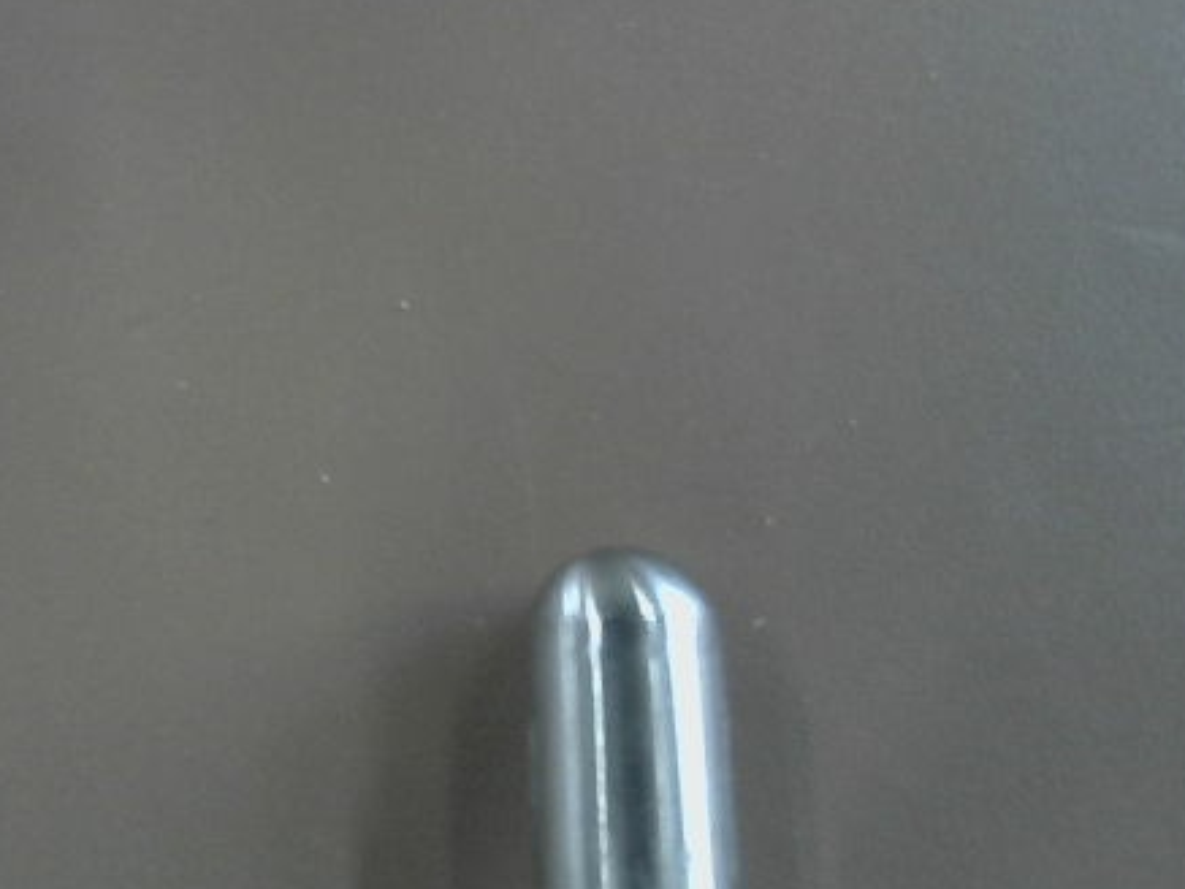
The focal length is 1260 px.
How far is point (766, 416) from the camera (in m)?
0.173
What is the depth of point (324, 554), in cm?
17.4
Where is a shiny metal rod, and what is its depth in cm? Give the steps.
Location: (635, 790)
Edges: (535, 795), (730, 785)
Span in the image = √((730 - 535)² + (795 - 785)²) = 195 px
Physical span ≈ 2.5 cm
Depth = focal length · physical span / span in the image = 1260 · 2.5 / 195 = 16.2 cm
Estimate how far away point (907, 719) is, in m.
0.166
